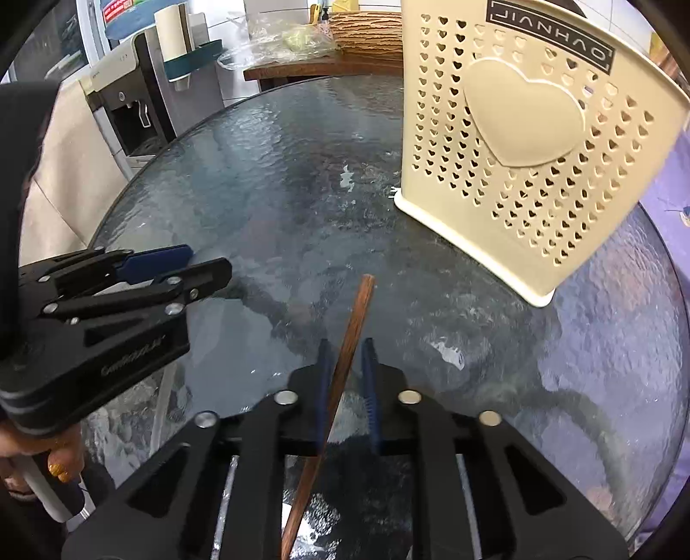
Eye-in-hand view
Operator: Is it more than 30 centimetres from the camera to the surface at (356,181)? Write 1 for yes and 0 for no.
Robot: 0
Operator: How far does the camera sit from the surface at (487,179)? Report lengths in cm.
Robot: The camera sees the surface at (487,179) at a depth of 11.4 centimetres.
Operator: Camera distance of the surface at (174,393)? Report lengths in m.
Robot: The distance from the camera to the surface at (174,393) is 0.118 metres.
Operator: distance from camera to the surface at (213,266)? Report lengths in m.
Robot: The surface at (213,266) appears at a camera distance of 0.127 metres.
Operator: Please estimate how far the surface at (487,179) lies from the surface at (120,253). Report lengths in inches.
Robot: Measured in 3D, the distance from the surface at (487,179) to the surface at (120,253) is 8.2 inches.
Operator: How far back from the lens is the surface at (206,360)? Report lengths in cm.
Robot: From the viewpoint of this photo, the surface at (206,360) is 12.9 centimetres away.
